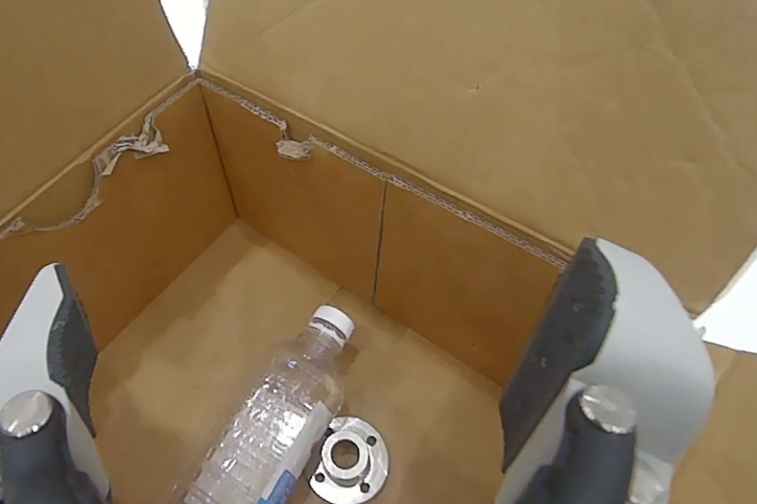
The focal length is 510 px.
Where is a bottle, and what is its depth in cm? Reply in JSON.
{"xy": [263, 458], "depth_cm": 29.6}
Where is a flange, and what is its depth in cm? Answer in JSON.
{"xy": [350, 461], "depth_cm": 33.1}
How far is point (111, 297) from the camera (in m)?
0.363
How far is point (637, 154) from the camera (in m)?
0.201
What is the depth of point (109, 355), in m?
0.385
